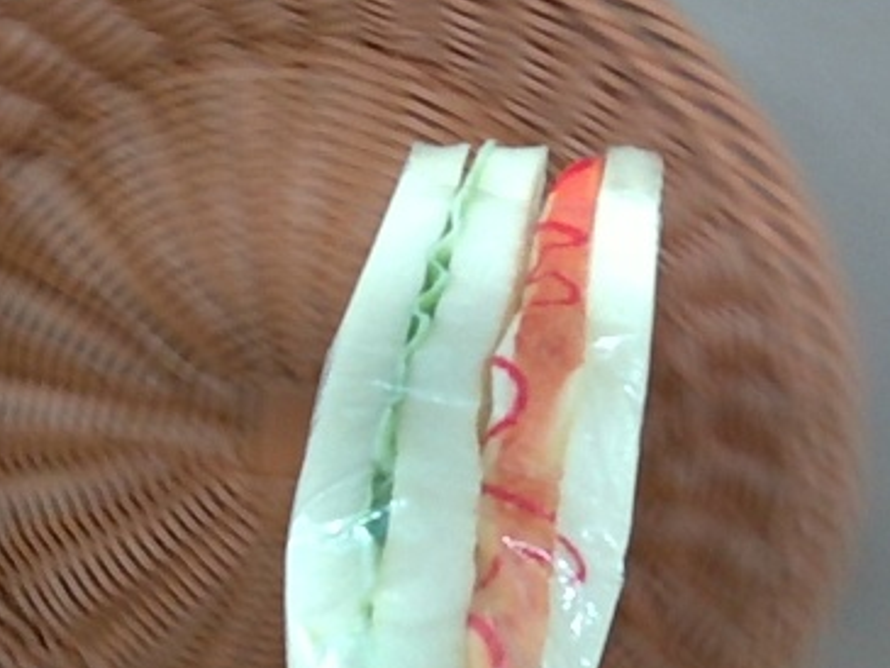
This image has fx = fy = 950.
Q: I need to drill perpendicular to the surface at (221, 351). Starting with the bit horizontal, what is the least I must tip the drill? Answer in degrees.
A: Approximately 89 deg
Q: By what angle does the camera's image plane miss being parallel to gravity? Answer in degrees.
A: Approximately 81 deg
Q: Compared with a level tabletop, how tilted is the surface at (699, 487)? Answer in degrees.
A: Approximately 57 deg
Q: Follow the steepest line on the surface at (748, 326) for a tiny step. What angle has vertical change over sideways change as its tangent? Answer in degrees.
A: Approximately 62 deg
